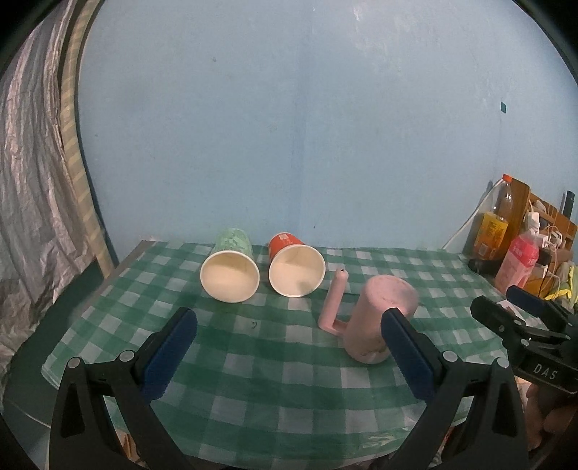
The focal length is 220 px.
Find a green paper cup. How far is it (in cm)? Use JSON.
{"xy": [229, 273], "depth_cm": 33.8}
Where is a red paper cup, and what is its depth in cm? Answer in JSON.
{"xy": [296, 265], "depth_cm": 37.2}
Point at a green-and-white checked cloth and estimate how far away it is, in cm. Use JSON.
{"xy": [263, 391], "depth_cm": 20.3}
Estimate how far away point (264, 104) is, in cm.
34.9
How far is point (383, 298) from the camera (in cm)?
21.2
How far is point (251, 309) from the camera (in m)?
0.31
